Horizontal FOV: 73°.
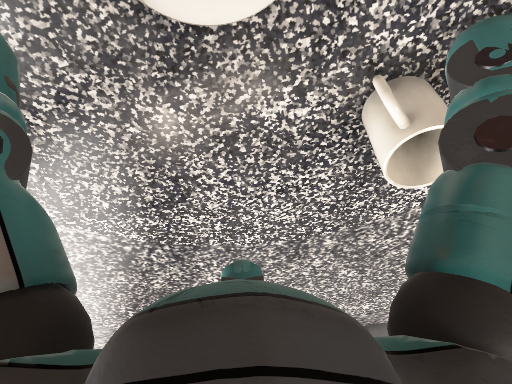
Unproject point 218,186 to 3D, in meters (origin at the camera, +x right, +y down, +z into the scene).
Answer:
(-0.054, -0.008, 0.492)

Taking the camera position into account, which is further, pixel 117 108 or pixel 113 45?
pixel 117 108

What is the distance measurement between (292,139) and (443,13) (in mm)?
200

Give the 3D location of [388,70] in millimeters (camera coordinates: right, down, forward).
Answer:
(143, -131, 372)

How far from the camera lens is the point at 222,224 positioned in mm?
560

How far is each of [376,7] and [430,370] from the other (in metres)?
0.350

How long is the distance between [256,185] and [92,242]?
0.300m

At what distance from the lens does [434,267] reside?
0.062m

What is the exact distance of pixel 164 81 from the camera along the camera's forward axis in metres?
0.365

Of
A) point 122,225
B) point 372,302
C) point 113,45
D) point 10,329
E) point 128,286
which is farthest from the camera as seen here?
point 372,302

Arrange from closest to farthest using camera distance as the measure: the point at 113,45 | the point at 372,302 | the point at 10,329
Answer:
the point at 10,329, the point at 113,45, the point at 372,302

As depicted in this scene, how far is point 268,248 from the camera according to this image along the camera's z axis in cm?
62.3

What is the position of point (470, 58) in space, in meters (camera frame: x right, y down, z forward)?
(0.053, -0.033, 0.085)

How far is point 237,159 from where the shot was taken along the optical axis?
17.92 inches

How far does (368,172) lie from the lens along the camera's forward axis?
490 millimetres

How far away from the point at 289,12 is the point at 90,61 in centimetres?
20.1

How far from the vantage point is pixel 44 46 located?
1.082 ft

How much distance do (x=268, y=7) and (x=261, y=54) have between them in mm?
45

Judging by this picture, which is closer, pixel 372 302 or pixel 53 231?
pixel 53 231

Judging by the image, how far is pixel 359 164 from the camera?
0.477 metres

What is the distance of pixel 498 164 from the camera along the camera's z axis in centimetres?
6.5

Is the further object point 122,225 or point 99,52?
point 122,225

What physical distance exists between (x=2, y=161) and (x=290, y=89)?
1.130ft
